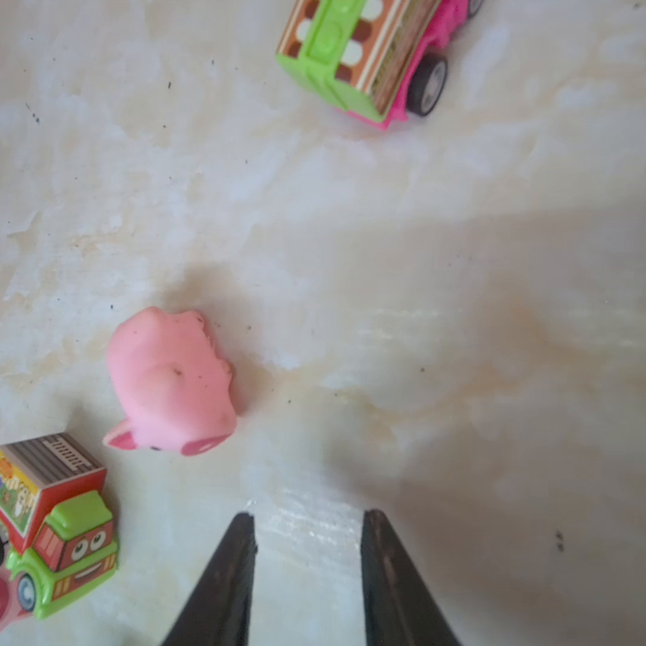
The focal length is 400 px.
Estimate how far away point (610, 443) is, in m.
0.087
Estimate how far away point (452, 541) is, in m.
0.101
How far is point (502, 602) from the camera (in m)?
0.096
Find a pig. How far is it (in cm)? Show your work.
Pixel: (171, 376)
Edges: (111, 380), (232, 383)
Size in pixels = sqrt((232 - 111)^2 + (383 - 380)^2) = 121 px
Real size: about 3.5 cm
Distance = focal length * real size / size in pixels = 400 * 3.5 / 121 = 11.6 cm
